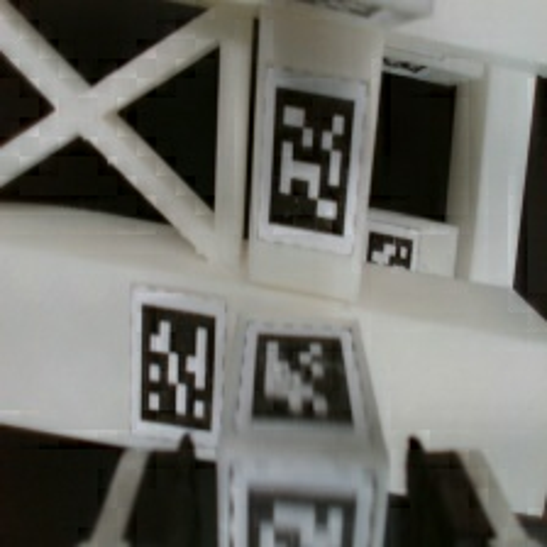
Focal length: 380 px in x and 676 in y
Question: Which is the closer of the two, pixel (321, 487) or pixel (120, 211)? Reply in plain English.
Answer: Pixel (321, 487).

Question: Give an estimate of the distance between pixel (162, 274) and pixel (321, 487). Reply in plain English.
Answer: Looks like 5.7 centimeters.

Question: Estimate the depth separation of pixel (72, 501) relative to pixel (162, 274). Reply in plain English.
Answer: 11.7 centimeters behind.

